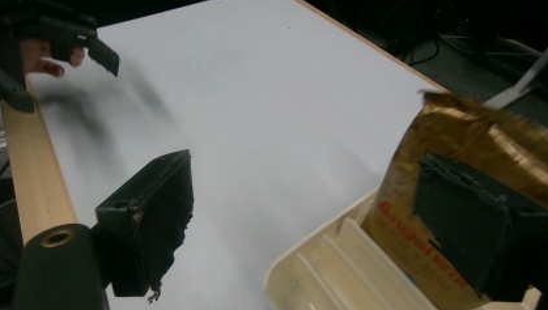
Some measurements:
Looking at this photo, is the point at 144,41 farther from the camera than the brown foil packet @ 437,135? yep
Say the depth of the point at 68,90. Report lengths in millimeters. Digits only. 404
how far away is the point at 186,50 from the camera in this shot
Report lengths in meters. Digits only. 0.477
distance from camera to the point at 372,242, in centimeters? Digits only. 21.4
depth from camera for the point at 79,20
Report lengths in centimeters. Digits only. 30.6
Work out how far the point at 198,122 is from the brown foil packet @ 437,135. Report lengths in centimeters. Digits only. 29.6
